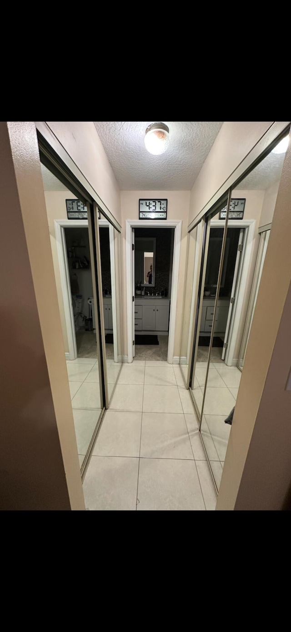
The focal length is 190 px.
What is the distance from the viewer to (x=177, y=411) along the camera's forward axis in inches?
77.7

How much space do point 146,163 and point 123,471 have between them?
2.62m

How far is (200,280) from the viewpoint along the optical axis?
2035mm

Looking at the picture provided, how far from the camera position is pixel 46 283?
65cm

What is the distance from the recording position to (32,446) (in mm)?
741

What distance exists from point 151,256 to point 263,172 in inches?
126

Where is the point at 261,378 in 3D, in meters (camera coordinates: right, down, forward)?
(0.44, 0.23, 0.70)

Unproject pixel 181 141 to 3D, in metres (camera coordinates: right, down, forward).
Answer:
(0.27, -1.31, 1.40)

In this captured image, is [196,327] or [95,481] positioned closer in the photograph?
[95,481]

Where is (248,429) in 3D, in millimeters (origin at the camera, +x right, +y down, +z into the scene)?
(430, 473, 773)

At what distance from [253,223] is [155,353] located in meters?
2.42

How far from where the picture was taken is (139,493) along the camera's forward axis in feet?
4.18

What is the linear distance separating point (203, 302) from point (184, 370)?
3.92ft

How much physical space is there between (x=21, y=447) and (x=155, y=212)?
2.55 m

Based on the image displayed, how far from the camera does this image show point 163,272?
417cm

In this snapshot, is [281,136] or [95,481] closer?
[281,136]

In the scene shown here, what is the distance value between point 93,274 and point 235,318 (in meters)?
1.29

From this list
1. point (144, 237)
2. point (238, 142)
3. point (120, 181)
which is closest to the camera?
point (238, 142)

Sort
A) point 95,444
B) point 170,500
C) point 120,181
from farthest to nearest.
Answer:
point 120,181 > point 95,444 > point 170,500

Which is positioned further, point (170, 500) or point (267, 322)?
point (170, 500)

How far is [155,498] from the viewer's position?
4.09 ft

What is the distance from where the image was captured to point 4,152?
474mm

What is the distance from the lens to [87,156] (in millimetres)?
1146
